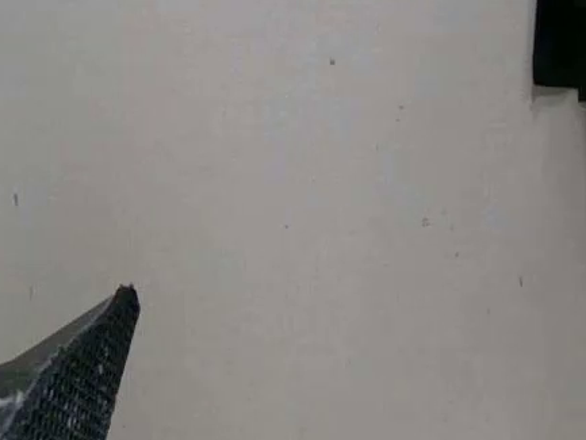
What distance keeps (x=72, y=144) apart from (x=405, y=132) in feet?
0.867

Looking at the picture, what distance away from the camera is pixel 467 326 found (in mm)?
532

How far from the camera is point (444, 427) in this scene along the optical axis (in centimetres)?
55.0

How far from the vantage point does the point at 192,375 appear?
1.858ft

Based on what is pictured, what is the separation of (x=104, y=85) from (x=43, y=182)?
0.261ft

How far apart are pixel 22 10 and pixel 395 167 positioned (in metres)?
0.302

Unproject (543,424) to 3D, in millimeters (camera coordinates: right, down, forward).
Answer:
(213, 130, 539)

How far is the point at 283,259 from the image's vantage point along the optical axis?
0.539m

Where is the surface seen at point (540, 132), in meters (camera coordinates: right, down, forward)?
(0.193, -0.051, 0.497)

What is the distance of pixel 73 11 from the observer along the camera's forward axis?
1.720ft

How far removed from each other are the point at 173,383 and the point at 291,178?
0.169m

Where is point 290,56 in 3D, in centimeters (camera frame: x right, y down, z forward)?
(0.0, -9.4, 51.0)

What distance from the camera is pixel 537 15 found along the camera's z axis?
47.9 cm

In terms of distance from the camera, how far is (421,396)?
1.796 feet

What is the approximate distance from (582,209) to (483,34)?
0.130 meters

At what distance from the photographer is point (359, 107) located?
0.511m

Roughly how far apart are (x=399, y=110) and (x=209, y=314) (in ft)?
0.659

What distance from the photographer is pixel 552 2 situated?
1.553 ft
